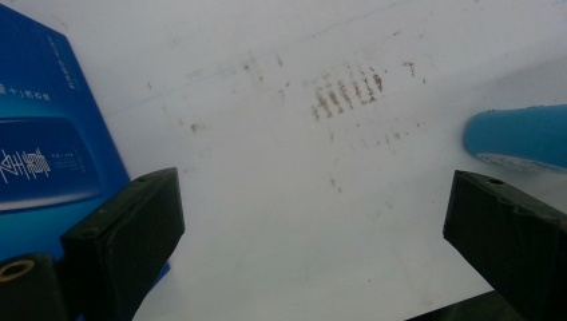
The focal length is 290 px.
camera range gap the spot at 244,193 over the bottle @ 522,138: 7.8 cm
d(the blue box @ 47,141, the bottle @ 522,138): 33.6 cm
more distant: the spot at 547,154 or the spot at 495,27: the spot at 495,27
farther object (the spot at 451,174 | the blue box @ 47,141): the spot at 451,174
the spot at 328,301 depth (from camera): 29.6 cm
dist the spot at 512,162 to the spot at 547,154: 4.3 cm
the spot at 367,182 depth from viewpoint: 28.4 cm
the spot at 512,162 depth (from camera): 23.0 cm
